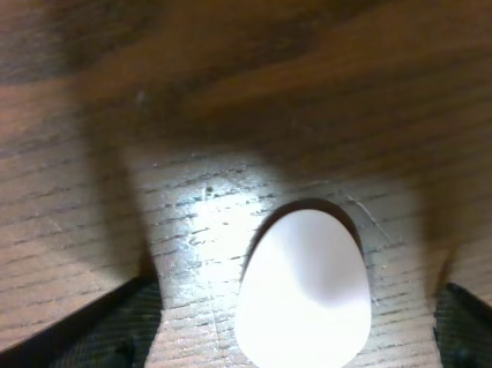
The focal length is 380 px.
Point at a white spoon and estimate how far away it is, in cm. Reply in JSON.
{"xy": [302, 330], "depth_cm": 9.3}
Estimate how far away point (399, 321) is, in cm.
10.4
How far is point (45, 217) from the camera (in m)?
0.09
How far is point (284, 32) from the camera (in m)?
0.07
